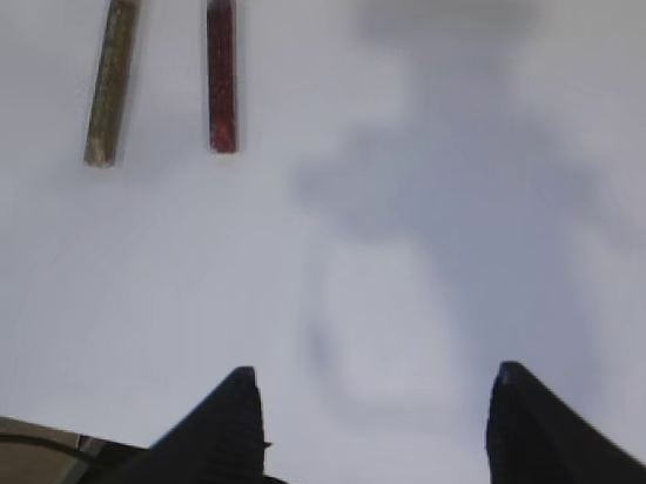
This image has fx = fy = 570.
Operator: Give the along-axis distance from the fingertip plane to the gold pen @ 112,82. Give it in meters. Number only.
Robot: 0.244
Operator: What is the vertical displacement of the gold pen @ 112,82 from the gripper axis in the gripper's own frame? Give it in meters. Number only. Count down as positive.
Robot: -0.029
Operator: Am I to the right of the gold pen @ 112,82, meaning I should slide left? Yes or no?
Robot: yes
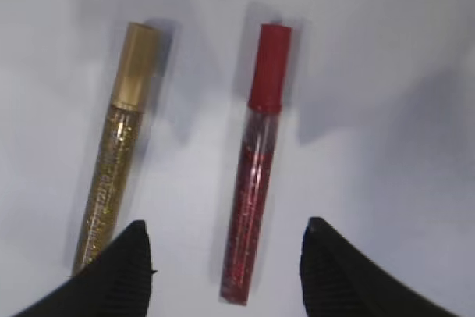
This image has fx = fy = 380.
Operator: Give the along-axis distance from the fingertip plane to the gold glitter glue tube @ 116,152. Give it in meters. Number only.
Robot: 0.046
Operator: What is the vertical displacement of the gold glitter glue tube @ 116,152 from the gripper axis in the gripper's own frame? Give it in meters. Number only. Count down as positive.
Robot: -0.006
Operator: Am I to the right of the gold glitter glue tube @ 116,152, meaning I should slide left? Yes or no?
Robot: yes
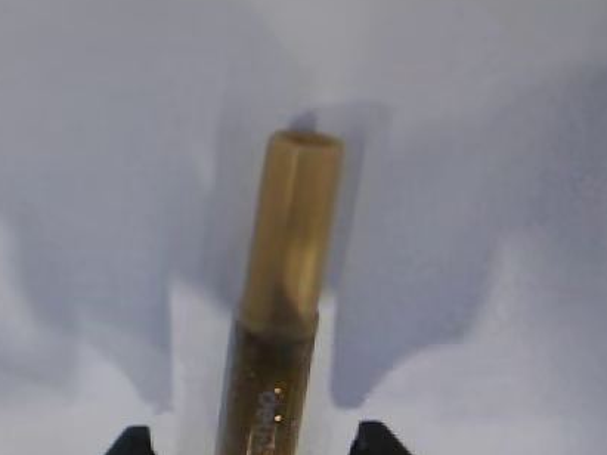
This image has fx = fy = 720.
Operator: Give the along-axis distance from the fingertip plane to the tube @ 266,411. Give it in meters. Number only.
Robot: 0.006
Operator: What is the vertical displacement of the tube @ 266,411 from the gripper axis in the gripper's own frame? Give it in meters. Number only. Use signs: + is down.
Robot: -0.003
